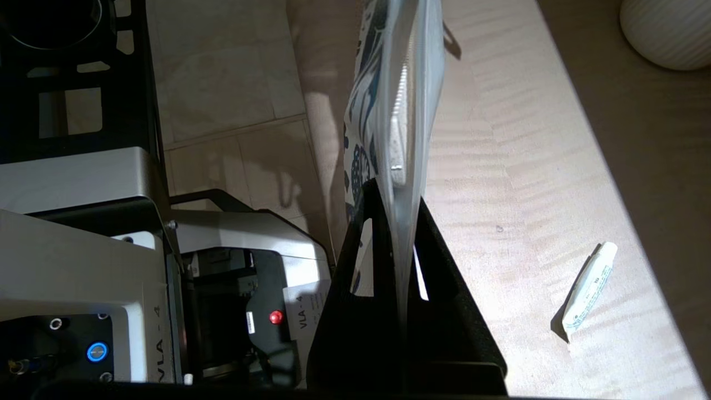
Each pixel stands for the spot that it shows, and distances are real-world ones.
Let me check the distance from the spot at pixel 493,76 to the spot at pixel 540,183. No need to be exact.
Around 9 cm.
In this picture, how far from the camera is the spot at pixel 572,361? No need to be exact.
Around 23 cm.
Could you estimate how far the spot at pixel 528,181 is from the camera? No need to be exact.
Around 26 cm.
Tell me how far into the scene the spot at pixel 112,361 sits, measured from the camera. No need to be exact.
Around 31 cm.
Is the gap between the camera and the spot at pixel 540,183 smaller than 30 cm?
Yep.
